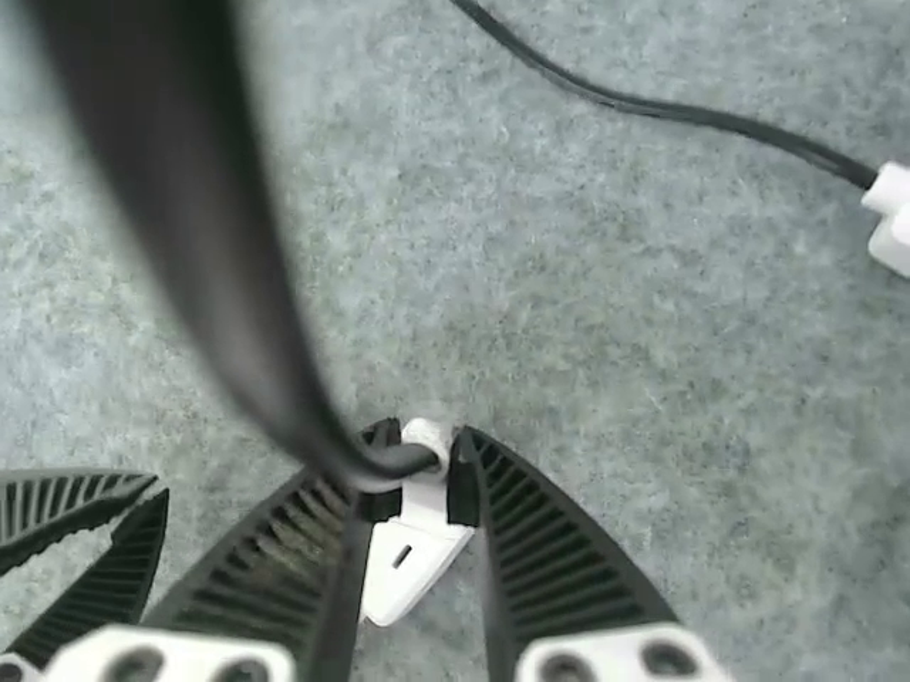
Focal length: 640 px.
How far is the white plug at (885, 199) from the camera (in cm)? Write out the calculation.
Actual span ≈ 2.5 cm
Opposite edges: (885, 165), (885, 264)
Span in the image = 264 - 165 = 99 px
Distance from the camera = focal length * actual span / span in the image = 640 * 2.5 / 99 = 16.2 cm
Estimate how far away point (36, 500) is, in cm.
15.1
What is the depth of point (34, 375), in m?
0.219
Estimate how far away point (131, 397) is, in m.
0.210
